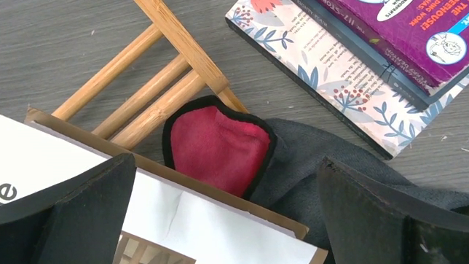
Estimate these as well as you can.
Operator: How far does the purple book seen at (432, 1) sit from the gripper fingertips (inches)? Answer in a sentence.
Robot: The gap between the jaw tips and the purple book seen at (432, 1) is about 7.4 inches.
Operator: How far does the floral book seen at (280, 30) sit from the gripper fingertips (inches)? Answer in a sentence.
Robot: The gap between the jaw tips and the floral book seen at (280, 30) is about 7.0 inches.
